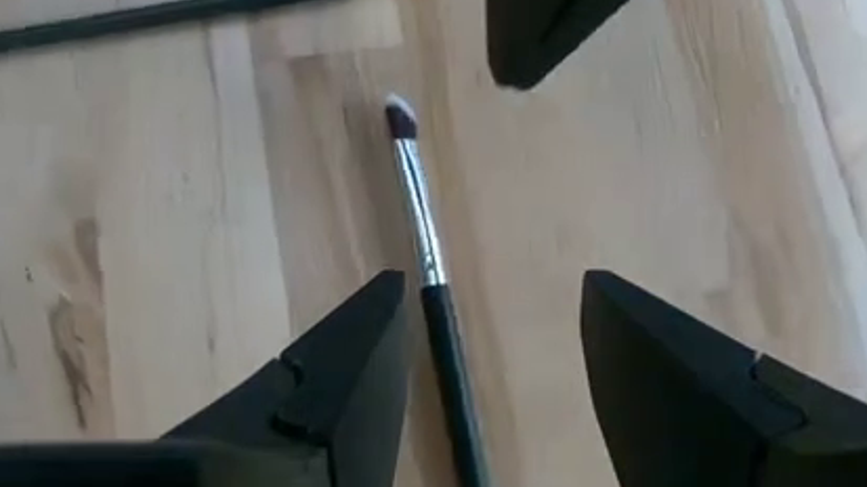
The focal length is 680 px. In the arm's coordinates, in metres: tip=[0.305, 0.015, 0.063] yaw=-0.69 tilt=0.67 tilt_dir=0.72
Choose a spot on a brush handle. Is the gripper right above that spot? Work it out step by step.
Brush handle: pixel (439, 313)
Spot straight below the gripper: (445, 331)
Offset right in the image ≈ -0.002 m
Offset up in the image ≈ 0.004 m
Image right, in the arm's axes = (cos(yaw), sin(yaw)) = (cos(-0.69), sin(-0.69)) = (0.771, -0.637)
Image up, in the arm's axes = (-sin(yaw), cos(yaw)) = (0.637, 0.771)
Move = offset right × image right + offset up × image up = -0.002 × (0.771, -0.637) + 0.004 × (0.637, 0.771) = (0.001, 0.004) m
Target = tip + move = (0.305, 0.015) + (0.001, 0.004) = (0.306, 0.019) m
Distance to move = √(0.001² + 0.004²) = 0.004 m
Lined up (within 0.02 m)? 0.004 < 0.02, so yes
